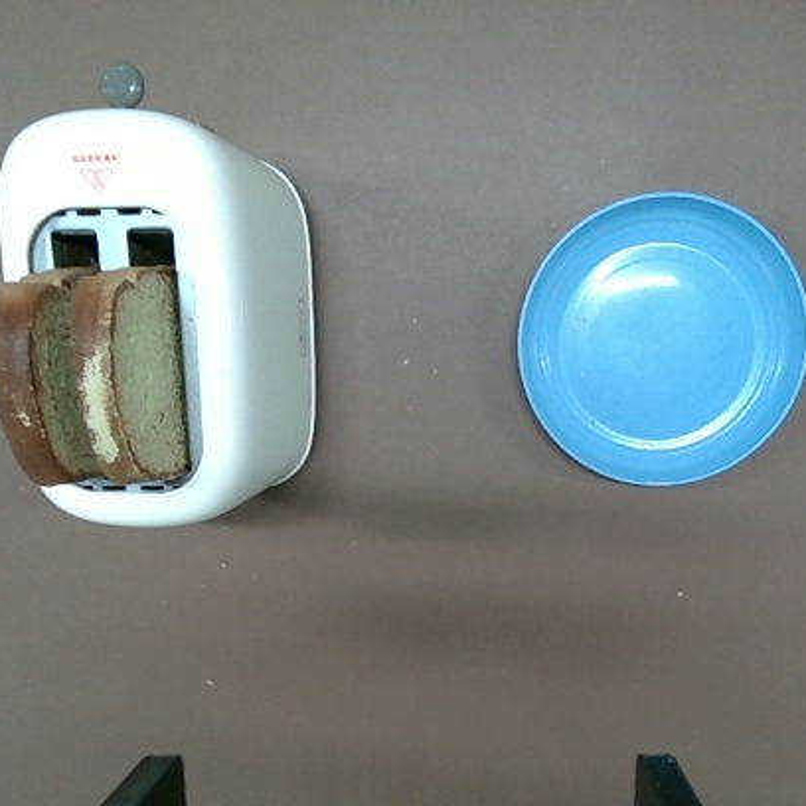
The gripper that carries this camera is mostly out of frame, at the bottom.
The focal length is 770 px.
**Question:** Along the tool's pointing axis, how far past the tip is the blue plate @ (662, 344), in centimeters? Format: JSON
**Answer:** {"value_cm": 38.8}

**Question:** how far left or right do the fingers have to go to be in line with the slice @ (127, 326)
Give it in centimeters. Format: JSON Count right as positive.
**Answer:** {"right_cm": -14.6}

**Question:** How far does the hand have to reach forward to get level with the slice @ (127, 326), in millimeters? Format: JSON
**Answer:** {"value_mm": 203}

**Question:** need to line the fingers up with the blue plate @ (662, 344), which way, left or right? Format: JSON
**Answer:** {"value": "right"}

